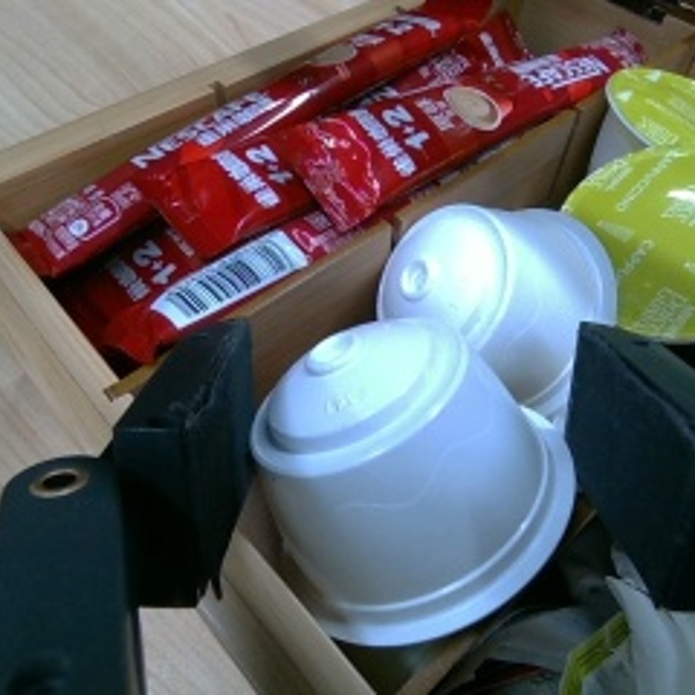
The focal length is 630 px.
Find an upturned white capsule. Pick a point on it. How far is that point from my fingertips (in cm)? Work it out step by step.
Where the fingertips would meet: at (410, 383), depth ~ 11.2 cm
Upturned white capsule: at (406, 479), depth ~ 7.7 cm
Ahead = object depth - fingertip depth = 7.7 - 11.2 = -3.5 cm
Right of the fingertips ~ -0.3 cm
Down from the fingertips ~ 1.0 cm
Total distance = sqrt(ahead**2 + right**2 + down**2) = sqrt((-3.5)**2 + (-0.3)**2 + 1.0**2) = 3.7 cm
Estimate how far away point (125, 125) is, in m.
0.158
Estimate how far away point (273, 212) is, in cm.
13.9
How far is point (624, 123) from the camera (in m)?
0.159
